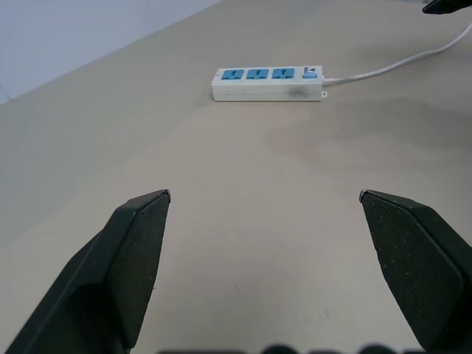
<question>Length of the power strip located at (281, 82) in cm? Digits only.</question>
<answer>17.0</answer>
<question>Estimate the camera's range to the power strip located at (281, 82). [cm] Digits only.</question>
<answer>43.4</answer>
